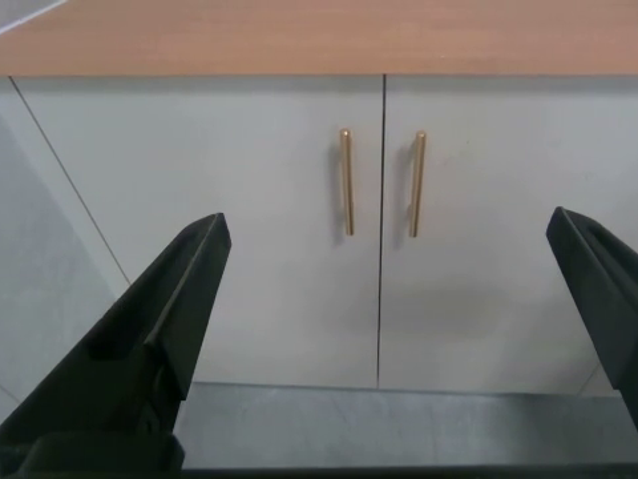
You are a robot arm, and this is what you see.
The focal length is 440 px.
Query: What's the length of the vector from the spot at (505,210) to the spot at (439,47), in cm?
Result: 22.6 cm
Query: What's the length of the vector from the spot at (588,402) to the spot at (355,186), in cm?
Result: 84.9 cm
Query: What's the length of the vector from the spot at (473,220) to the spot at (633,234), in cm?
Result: 21.9 cm
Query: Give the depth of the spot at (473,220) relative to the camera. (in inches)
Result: 21.9 in
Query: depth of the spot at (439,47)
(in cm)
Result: 42.6 cm
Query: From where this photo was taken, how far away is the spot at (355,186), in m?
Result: 0.539 m
